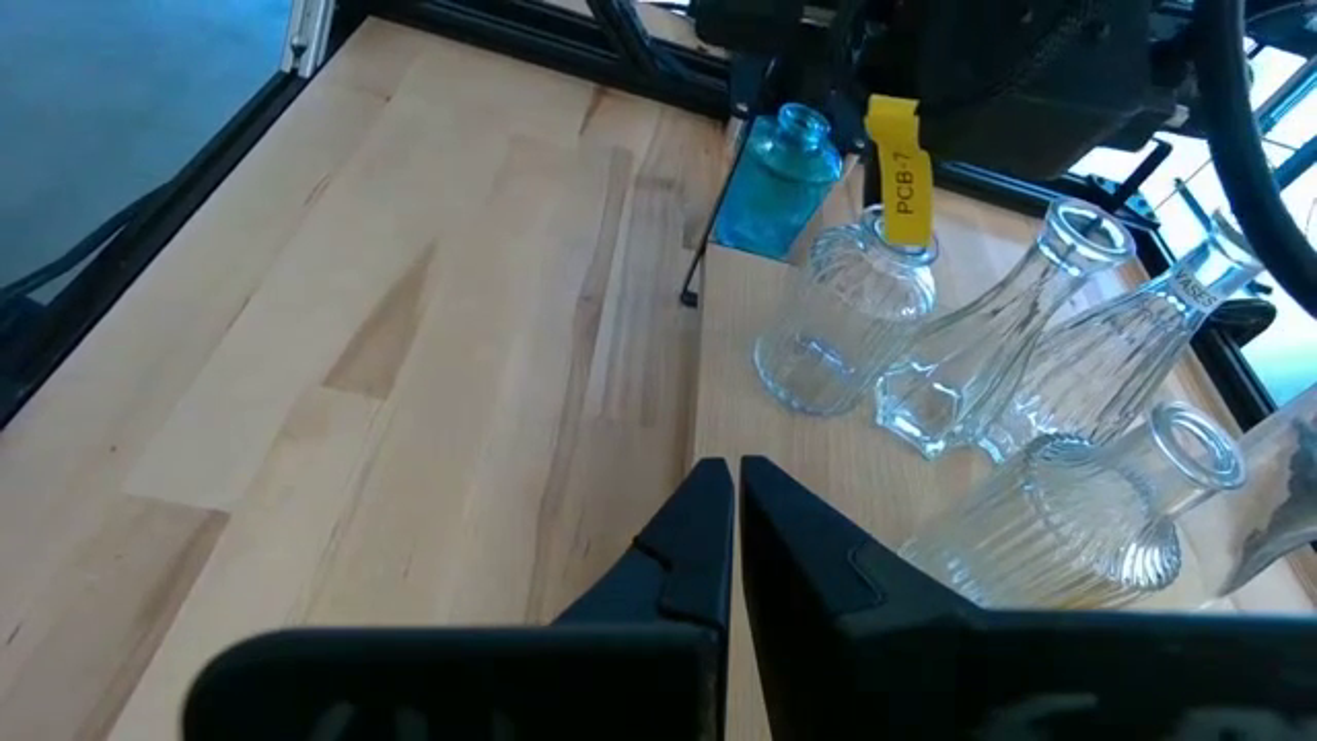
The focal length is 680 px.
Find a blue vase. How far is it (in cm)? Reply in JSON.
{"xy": [789, 167], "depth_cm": 41.8}
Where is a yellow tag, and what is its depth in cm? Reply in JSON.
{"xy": [890, 122], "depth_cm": 22.8}
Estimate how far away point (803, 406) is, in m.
0.34
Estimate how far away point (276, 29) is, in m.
0.49
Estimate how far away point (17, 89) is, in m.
1.30
